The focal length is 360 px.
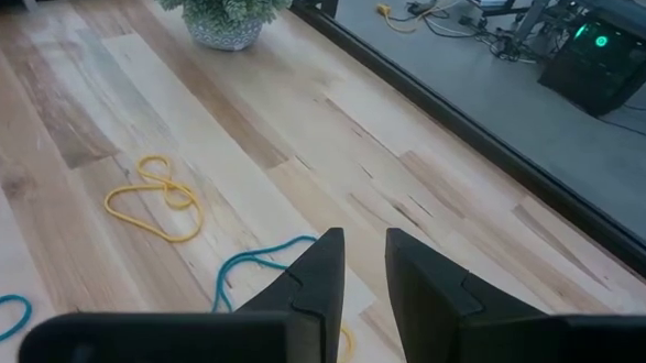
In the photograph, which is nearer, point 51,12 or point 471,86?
point 51,12

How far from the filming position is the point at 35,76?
359mm

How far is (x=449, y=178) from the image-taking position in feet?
1.221

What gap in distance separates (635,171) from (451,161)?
7.284ft

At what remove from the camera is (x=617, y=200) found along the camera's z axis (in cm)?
174.4

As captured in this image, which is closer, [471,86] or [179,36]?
[179,36]

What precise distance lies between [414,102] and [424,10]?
280.3 cm

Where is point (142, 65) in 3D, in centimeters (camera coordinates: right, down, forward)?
(-20.1, -13.0, 40.2)

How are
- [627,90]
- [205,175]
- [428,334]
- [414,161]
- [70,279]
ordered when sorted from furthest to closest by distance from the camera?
[627,90] → [414,161] → [205,175] → [70,279] → [428,334]

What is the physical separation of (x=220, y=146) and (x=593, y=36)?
2632mm

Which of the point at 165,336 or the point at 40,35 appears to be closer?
the point at 165,336

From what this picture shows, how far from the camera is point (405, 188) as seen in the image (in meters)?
0.352

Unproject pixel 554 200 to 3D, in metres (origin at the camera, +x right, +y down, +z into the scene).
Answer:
(0.245, 0.020, 0.373)

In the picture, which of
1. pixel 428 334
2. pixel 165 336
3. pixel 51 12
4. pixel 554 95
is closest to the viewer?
pixel 165 336

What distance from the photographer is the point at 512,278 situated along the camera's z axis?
11.98 inches

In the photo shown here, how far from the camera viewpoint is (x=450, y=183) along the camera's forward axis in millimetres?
369

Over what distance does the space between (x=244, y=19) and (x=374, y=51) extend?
7.23 inches

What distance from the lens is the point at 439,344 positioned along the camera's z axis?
6.7 cm

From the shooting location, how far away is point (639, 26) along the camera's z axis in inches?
76.40

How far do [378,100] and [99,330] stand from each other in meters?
0.429

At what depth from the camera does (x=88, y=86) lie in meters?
0.363

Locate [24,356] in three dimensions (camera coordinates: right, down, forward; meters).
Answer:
(-0.031, 0.018, 0.038)

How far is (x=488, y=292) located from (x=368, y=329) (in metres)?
0.207
